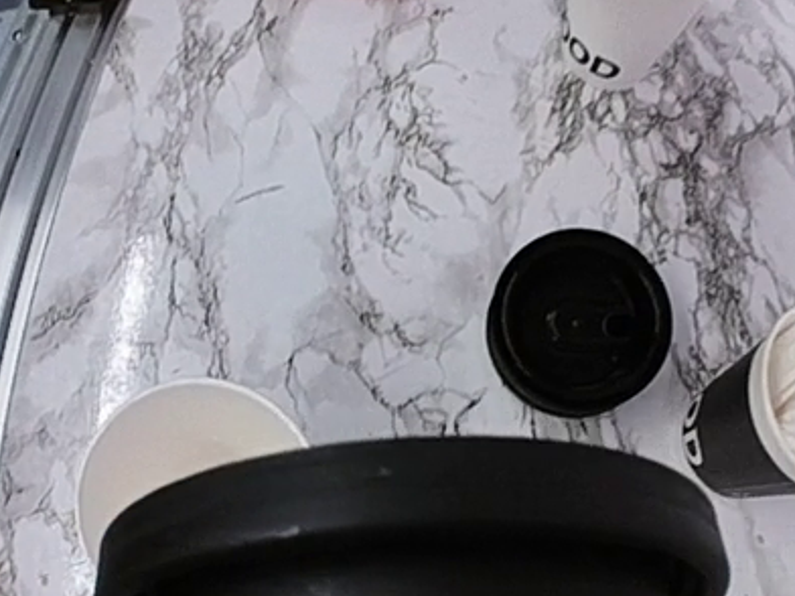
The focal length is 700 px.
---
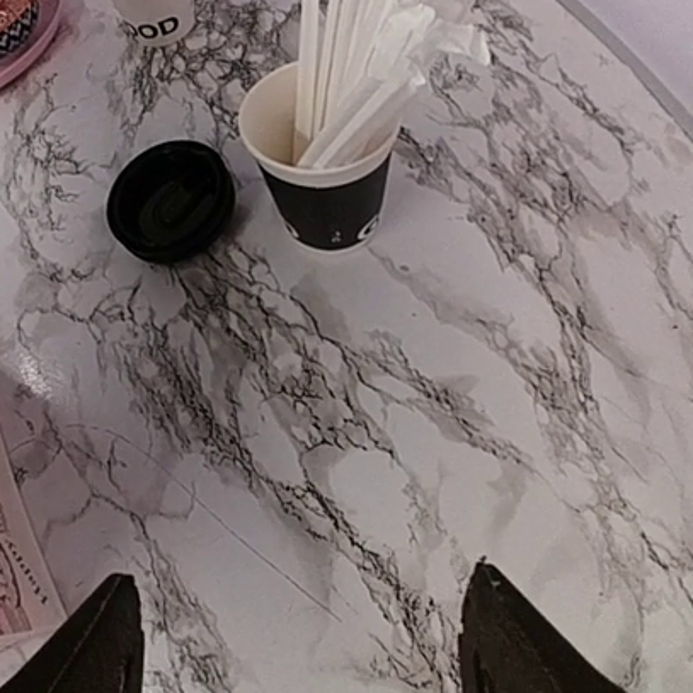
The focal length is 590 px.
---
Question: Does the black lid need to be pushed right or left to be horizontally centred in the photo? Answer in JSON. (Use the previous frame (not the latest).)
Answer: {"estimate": "left"}

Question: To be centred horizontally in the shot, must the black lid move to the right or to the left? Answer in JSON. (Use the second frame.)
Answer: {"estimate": "right"}

